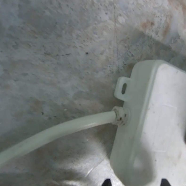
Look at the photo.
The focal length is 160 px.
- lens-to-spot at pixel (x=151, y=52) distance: 12.1 centimetres
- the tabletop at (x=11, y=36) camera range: 9.8 centimetres
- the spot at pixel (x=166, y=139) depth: 9.5 centimetres
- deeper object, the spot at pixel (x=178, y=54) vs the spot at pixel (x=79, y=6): the spot at pixel (x=178, y=54)
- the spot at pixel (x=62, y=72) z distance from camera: 10.6 centimetres
